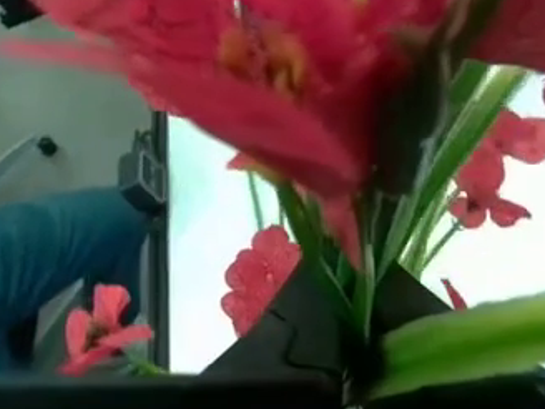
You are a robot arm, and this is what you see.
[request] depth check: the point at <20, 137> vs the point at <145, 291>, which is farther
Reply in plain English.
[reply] Ranking the point at <20, 137> and the point at <145, 291> by depth, the farther comes out as the point at <20, 137>.
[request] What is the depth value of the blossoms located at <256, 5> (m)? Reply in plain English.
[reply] From the lens, the blossoms located at <256, 5> is about 0.071 m away.
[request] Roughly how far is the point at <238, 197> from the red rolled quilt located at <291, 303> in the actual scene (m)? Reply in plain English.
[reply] I can't see the red rolled quilt here.
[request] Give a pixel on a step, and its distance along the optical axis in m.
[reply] I can't spot any step.
